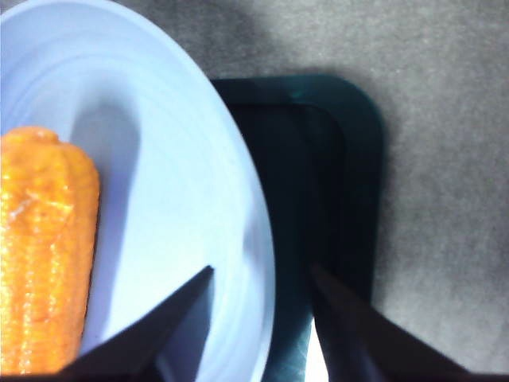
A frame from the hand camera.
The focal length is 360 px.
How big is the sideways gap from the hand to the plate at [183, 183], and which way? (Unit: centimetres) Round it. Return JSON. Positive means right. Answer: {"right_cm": -3}
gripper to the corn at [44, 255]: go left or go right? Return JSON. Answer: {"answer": "left"}
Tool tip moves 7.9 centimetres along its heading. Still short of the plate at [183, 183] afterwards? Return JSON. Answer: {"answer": false}
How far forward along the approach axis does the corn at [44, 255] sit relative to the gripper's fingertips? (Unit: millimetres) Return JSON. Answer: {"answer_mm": 18}
